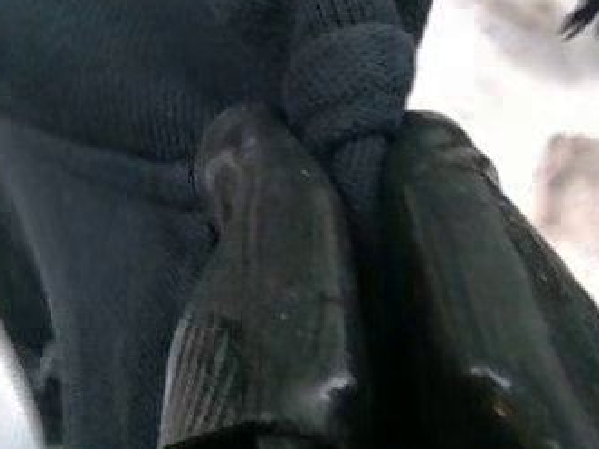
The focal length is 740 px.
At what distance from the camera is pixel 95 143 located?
129 millimetres

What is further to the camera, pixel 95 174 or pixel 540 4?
pixel 540 4

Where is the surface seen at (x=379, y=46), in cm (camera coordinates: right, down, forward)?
(0.9, -2.0, 7.9)

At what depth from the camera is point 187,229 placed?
117mm

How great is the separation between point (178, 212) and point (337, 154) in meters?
0.047

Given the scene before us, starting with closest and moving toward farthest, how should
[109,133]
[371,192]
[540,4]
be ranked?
[371,192] < [109,133] < [540,4]

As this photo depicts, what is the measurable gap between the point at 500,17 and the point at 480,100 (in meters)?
0.164

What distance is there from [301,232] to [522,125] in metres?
1.028

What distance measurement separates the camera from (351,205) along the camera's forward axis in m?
0.074

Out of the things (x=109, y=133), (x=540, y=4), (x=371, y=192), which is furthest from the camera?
(x=540, y=4)

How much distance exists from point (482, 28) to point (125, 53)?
1.047 meters

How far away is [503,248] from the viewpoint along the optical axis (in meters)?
0.064

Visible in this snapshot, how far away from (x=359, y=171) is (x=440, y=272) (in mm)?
17

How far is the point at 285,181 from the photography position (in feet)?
0.231

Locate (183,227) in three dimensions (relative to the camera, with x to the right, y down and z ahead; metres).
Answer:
(-0.019, 0.000, 0.118)

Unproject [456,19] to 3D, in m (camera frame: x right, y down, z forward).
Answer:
(0.237, -0.308, 1.084)

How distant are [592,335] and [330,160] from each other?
3.0 cm

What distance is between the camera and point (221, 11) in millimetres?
90

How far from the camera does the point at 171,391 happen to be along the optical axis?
2.43 inches

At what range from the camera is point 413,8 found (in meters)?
0.098

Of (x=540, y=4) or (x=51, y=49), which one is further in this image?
(x=540, y=4)

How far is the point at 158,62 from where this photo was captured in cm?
11.9
